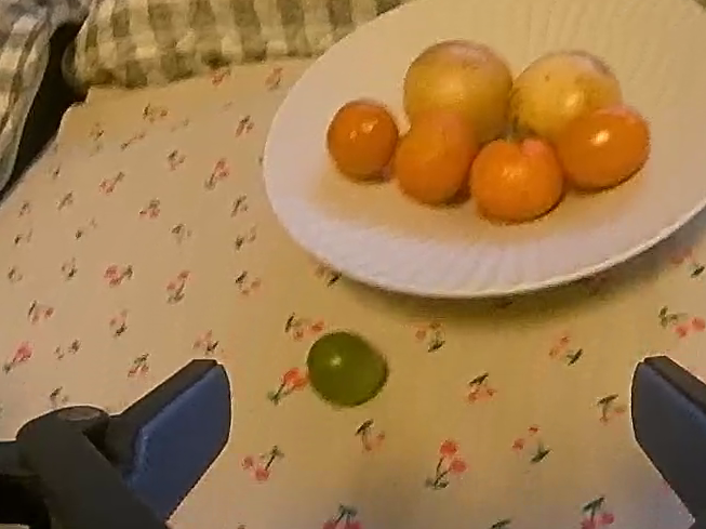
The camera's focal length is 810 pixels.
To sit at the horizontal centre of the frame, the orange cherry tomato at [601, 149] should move left.
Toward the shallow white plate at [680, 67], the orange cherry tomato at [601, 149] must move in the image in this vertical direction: up.
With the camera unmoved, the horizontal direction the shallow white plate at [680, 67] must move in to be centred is left.
